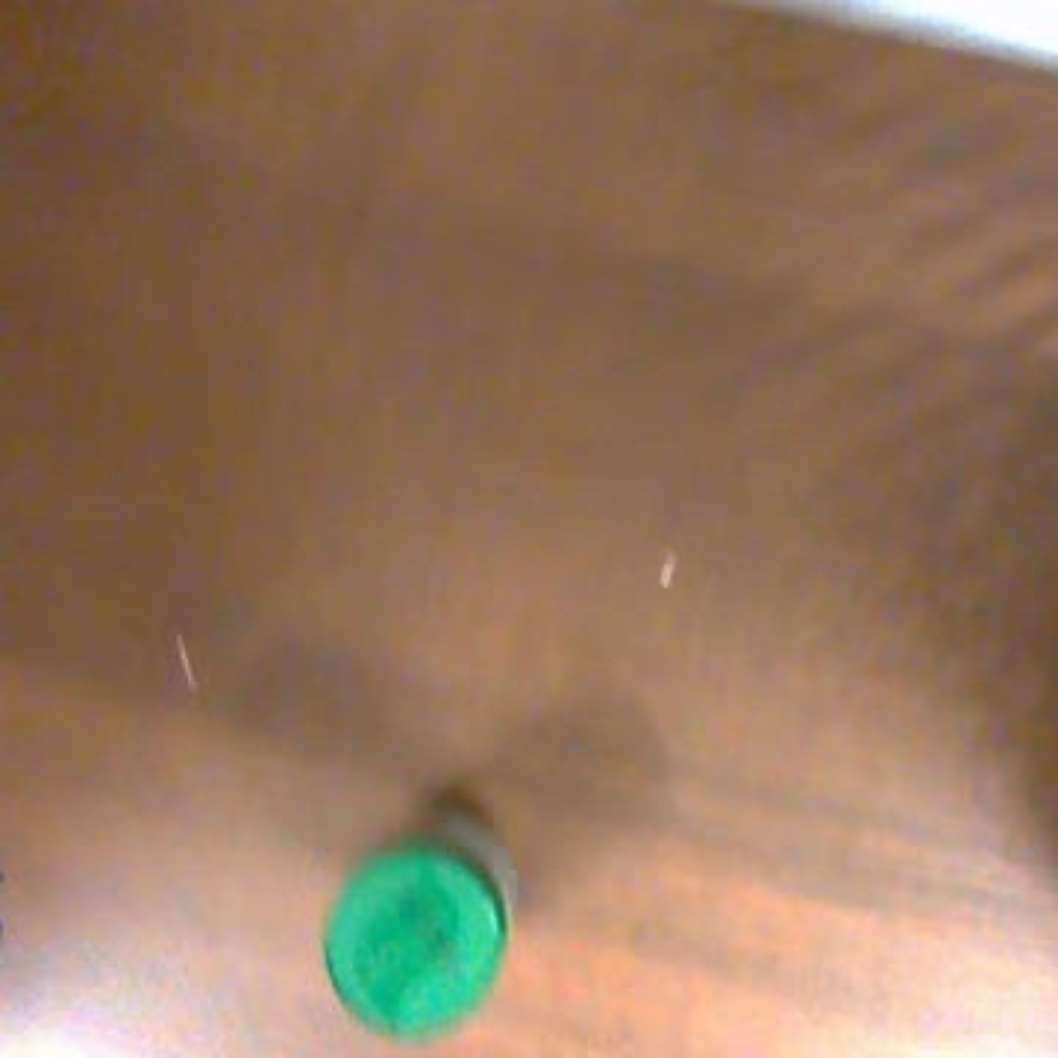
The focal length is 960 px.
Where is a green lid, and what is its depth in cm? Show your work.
Pixel: (415, 924)
Edges: (338, 897), (489, 983)
Apparent size = √((489 − 338)² + (983 − 897)²) = 174 px
Actual size ≈ 6.3 cm
Depth = focal length × actual size / apparent size = 960 × 6.3 / 174 = 34.8 cm
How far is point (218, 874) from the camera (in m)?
0.431
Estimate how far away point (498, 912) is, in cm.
35.6
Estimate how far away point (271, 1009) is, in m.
0.424
